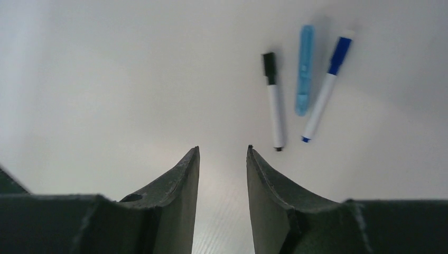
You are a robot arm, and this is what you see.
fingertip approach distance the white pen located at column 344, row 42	10.9cm
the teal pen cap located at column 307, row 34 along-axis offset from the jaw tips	11.8cm
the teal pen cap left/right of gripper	Right
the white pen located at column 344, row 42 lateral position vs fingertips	Right: 11.0cm
